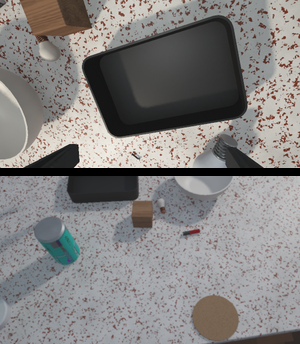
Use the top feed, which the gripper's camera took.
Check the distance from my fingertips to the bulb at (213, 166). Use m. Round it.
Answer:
Something like 0.15 m.
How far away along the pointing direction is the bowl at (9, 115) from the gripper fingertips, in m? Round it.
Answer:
Roughly 0.20 m ahead of the tips.
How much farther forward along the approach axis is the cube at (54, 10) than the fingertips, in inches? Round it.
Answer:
4 in in the pointing direction.
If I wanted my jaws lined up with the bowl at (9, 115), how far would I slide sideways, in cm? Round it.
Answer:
29 cm left, roughly.
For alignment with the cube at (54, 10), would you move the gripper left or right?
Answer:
My answer: left.
